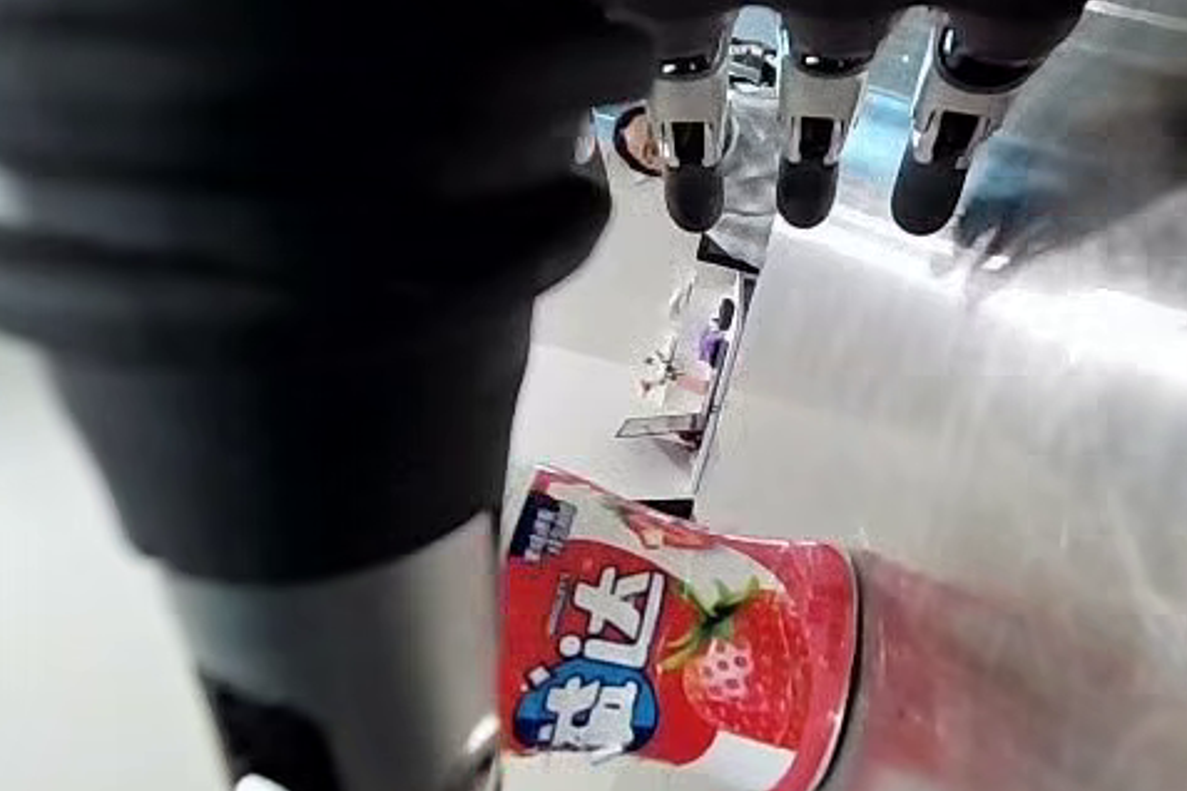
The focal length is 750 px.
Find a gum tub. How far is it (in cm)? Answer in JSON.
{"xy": [673, 665], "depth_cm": 17.6}
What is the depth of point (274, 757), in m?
0.069
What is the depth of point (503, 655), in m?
0.164
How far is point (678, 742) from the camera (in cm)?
17.9
